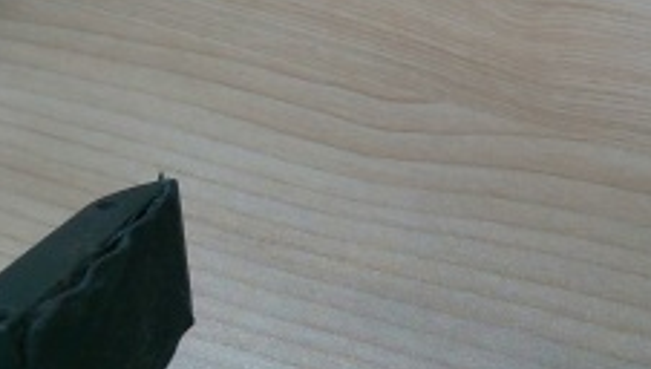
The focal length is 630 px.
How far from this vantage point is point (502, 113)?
15.8cm

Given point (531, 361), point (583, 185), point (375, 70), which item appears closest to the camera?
point (531, 361)

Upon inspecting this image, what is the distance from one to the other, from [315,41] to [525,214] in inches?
3.00

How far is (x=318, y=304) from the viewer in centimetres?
13.4

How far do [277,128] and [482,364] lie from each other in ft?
0.248

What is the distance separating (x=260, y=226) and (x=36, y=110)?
0.224ft

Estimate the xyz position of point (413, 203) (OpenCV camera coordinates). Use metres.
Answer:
(0.021, 0.004, 0.146)

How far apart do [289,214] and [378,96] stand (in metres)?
0.041

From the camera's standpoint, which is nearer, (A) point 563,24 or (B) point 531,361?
(B) point 531,361

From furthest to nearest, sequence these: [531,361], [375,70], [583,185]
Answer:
[375,70] → [583,185] → [531,361]

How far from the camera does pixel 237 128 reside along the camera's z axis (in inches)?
6.34

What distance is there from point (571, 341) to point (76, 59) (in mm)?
144

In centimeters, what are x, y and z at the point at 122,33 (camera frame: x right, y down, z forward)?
(-5.5, -4.2, 18.2)

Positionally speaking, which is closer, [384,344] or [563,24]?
[384,344]

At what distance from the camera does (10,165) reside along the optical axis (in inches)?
6.27

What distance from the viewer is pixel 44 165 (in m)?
0.159

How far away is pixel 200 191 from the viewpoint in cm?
15.2

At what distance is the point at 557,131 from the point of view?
6.06 inches

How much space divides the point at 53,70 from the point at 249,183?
0.065 m

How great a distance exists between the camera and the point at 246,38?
0.583ft

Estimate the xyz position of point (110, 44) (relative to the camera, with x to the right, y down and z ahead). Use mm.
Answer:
(-58, -38, 180)

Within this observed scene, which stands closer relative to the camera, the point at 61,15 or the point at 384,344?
the point at 384,344

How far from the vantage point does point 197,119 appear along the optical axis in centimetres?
16.3
